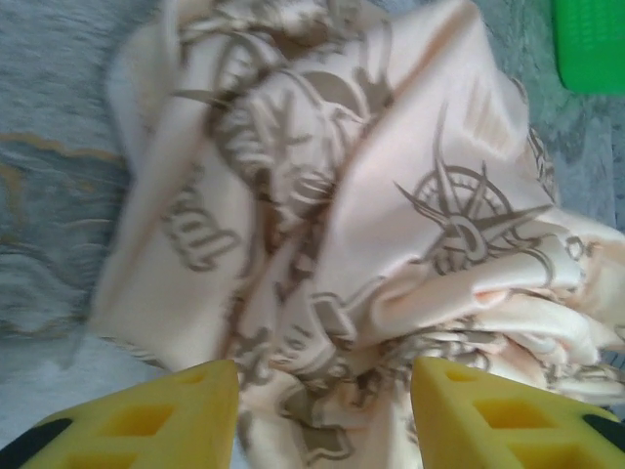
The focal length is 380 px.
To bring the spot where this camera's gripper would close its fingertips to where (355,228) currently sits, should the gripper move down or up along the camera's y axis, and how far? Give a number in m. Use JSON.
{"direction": "up", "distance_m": 0.037}

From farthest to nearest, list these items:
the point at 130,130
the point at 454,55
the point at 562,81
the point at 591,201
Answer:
the point at 591,201
the point at 562,81
the point at 454,55
the point at 130,130

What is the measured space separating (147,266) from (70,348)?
0.034 metres

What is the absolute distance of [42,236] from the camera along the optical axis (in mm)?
110

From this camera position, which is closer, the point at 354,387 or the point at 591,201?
the point at 354,387

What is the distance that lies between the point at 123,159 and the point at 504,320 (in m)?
0.145

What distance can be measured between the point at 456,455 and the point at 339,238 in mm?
75

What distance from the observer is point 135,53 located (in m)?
0.127

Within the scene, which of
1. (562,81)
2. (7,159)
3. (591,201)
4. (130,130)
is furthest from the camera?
(591,201)

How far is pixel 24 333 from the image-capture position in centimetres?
10.7

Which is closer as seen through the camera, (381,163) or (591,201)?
(381,163)

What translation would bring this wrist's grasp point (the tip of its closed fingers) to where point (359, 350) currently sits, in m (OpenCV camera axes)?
(0.013, 0.004, 0.037)

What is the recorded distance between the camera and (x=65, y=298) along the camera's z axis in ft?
0.372

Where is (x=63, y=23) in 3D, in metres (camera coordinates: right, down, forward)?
(-0.076, -0.063, 0.114)

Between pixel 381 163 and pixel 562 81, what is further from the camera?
pixel 562 81

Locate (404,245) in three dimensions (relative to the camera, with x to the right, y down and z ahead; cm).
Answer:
(3.1, 0.4, 13.6)

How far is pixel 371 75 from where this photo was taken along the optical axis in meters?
0.140

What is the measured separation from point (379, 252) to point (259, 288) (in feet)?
0.138

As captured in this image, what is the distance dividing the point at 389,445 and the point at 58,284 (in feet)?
0.364

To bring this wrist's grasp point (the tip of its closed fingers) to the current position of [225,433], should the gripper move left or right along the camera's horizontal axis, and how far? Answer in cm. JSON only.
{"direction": "left", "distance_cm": 2.1}

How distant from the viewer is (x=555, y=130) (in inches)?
15.74

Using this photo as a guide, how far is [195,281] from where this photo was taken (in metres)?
0.115

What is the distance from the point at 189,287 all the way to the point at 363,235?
0.196ft

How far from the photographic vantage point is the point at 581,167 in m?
0.463

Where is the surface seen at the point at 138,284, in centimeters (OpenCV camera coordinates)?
(-5.3, 1.5, 11.4)

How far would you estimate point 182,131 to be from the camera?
0.119m

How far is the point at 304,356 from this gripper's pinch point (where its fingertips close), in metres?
0.028
